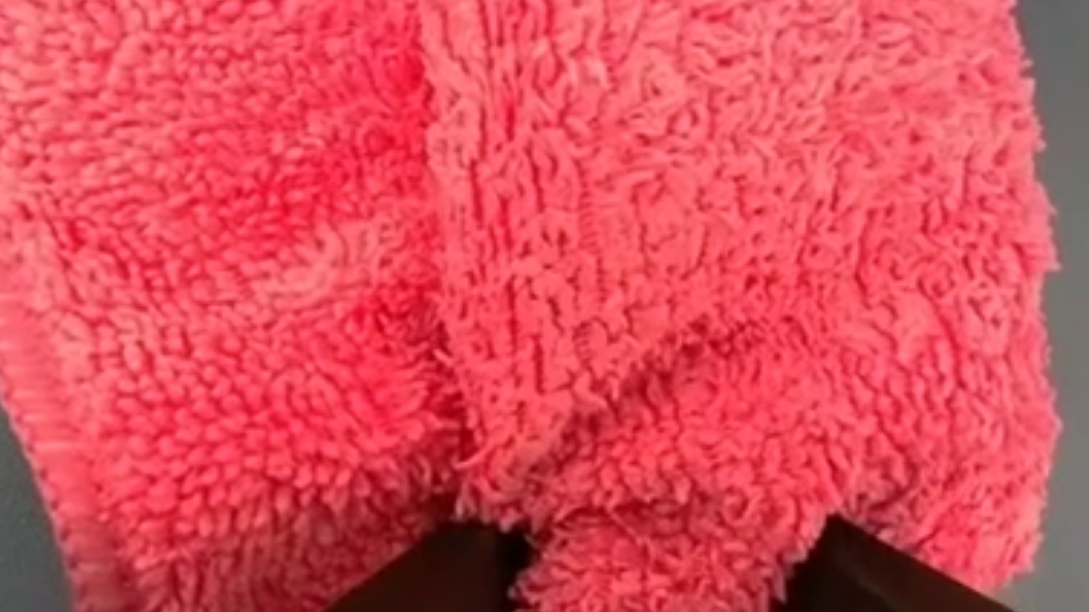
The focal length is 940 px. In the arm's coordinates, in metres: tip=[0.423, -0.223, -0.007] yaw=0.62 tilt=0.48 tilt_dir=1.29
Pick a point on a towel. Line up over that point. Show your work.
Towel: at (486, 203)
Where the gripper would land: (634, 553)
Gap right in the image ≈ -0.020 m
Gap up in the image ≈ 0.039 m
Image right, in the arm's axes = (cos(yaw), sin(yaw)) = (cos(0.62), sin(0.62)) = (0.814, 0.581)
Image up, in the arm's axes = (-sin(yaw), cos(yaw)) = (-0.581, 0.814)
Move = gap right × image right + gap up × image up = -0.020 × (0.814, 0.581) + 0.039 × (-0.581, 0.814) = (-0.039, 0.020) m
New position = tip + move = (0.423, -0.223) + (-0.039, 0.020) = (0.384, -0.203) m
Distance to move = √((-0.039)² + 0.020²) = 0.044 m
Lined up before the move (within 0.02 m)? 0.044 ≥ 0.02, so no
